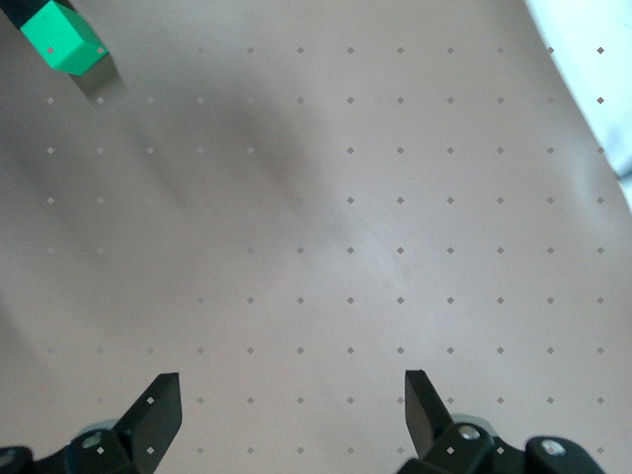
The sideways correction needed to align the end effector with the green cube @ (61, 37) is 180 millimetres to the left.
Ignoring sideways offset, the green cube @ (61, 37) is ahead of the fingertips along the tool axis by 145 millimetres.
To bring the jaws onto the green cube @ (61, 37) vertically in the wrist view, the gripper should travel 196 millimetres up.
